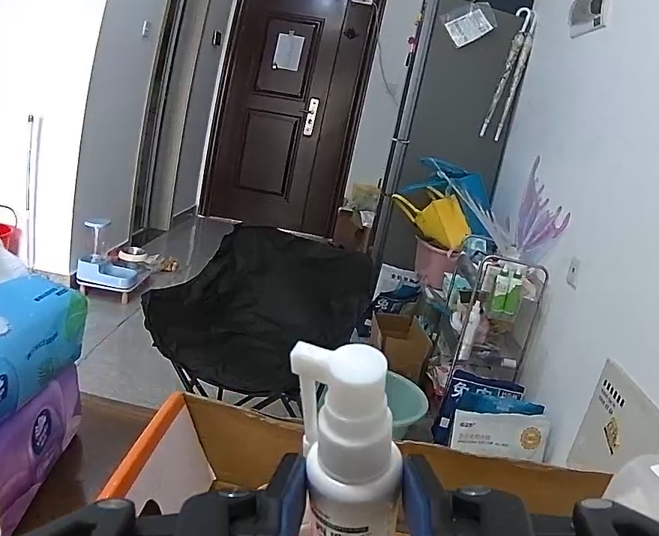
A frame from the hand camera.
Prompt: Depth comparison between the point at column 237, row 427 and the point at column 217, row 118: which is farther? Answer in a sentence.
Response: Of the pair the point at column 237, row 427 and the point at column 217, row 118, the one farther out is the point at column 217, row 118.

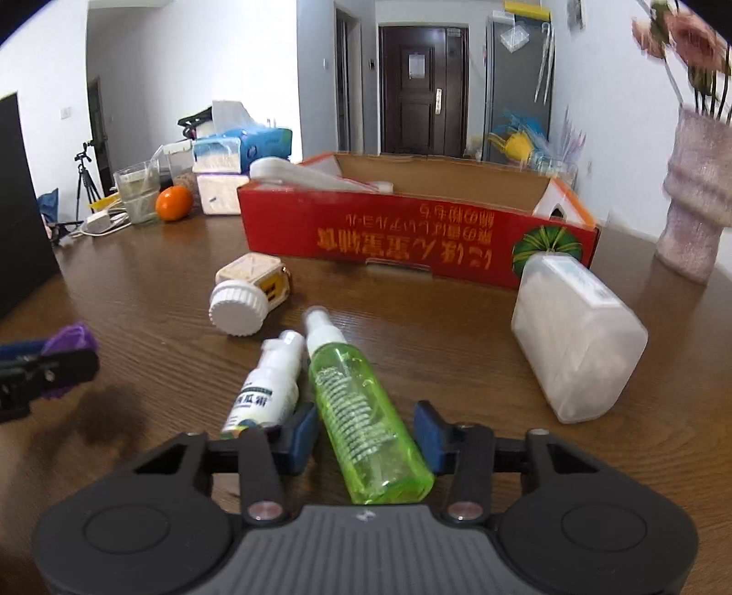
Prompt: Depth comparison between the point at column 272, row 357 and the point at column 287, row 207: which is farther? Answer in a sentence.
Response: Of the pair the point at column 272, row 357 and the point at column 287, row 207, the one farther out is the point at column 287, row 207.

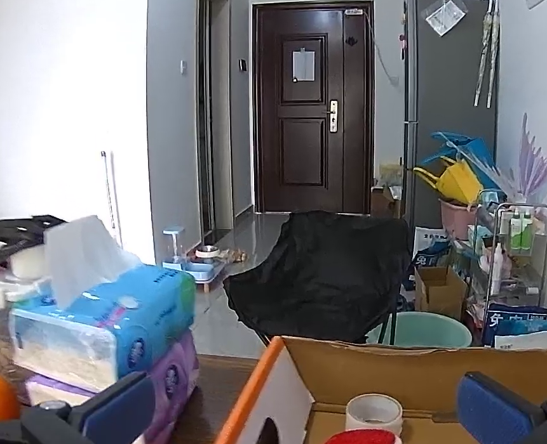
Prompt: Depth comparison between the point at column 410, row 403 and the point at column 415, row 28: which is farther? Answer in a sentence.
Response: Of the pair the point at column 410, row 403 and the point at column 415, row 28, the one farther out is the point at column 415, row 28.

